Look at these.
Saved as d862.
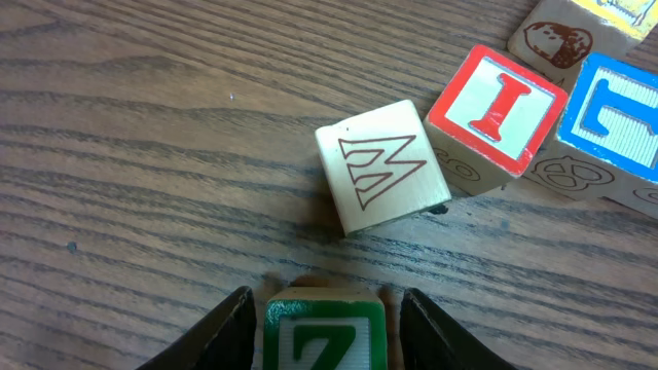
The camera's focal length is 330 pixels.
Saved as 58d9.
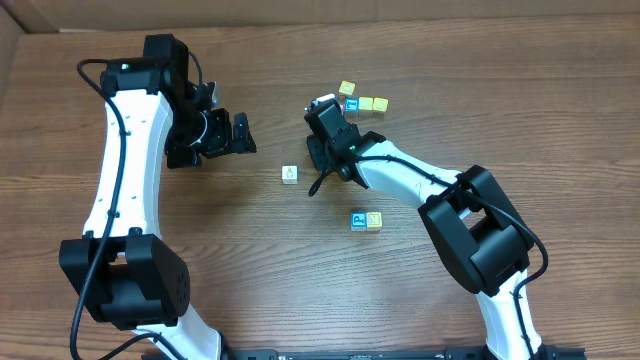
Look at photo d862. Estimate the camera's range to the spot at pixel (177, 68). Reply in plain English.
The camera is 13.1 centimeters from the spot at pixel (177, 68).
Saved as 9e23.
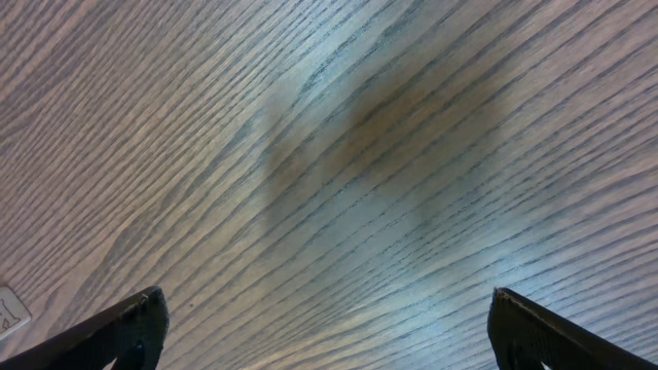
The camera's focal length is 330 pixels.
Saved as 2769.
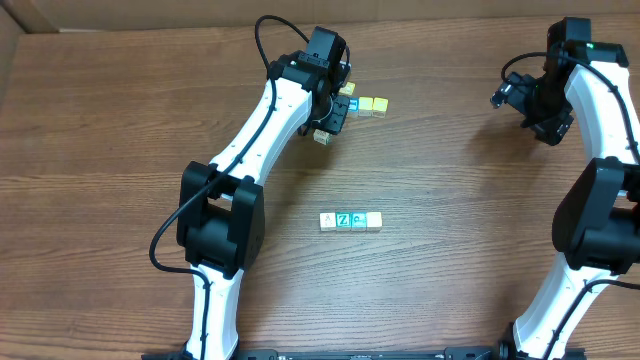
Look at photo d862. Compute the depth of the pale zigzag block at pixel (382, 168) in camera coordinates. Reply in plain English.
8.9 centimeters or so.
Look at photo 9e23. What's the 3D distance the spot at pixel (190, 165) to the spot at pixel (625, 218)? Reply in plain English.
I'd say 21.8 centimeters.
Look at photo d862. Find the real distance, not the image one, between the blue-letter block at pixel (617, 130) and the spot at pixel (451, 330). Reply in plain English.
Best guess: 7.3 centimeters.
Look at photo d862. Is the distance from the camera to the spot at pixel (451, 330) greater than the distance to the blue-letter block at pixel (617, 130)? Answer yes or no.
No.
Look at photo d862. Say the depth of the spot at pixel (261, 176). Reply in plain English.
About 12.1 centimeters from the camera.
